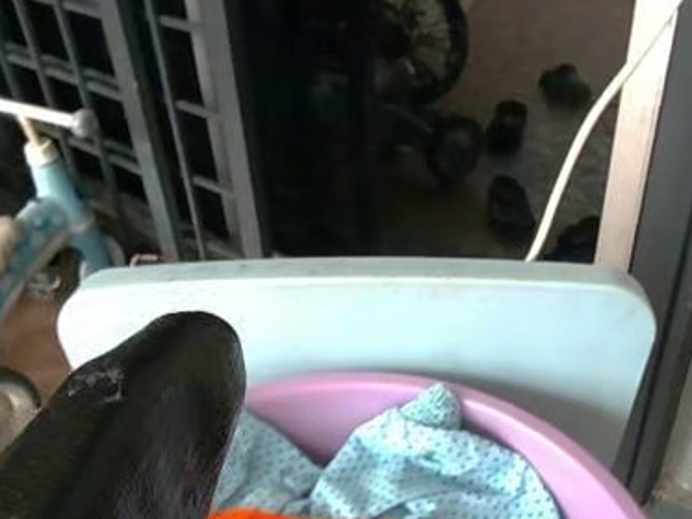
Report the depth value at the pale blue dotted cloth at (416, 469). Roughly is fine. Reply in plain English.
The pale blue dotted cloth at (416, 469) has a depth from the camera of 44 cm.
